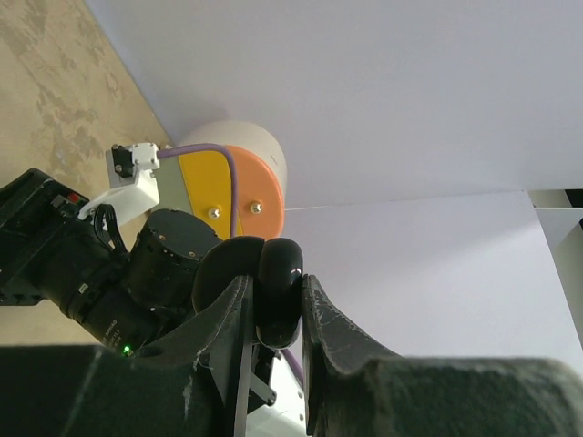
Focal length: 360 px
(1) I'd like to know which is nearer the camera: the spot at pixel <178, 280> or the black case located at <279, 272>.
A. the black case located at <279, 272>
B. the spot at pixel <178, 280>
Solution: A
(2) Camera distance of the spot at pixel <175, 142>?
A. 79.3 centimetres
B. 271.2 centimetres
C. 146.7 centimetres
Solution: A
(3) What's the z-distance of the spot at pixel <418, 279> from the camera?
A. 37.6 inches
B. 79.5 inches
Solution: A
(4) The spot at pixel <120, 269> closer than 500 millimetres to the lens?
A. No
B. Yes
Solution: B
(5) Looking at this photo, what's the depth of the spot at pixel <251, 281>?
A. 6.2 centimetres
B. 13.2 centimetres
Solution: B
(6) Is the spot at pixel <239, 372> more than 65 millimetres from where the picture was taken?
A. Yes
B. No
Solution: A
